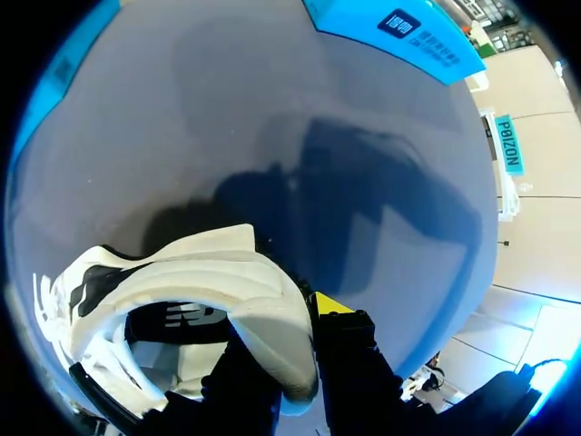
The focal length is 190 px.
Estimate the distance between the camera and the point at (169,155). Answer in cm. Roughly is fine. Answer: 13
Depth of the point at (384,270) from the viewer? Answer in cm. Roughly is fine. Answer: 21
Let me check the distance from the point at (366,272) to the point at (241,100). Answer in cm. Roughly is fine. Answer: 22
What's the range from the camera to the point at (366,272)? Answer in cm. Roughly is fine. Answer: 20
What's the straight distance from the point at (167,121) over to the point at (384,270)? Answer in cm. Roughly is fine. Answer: 28
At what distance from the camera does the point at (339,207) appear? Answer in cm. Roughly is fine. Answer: 18
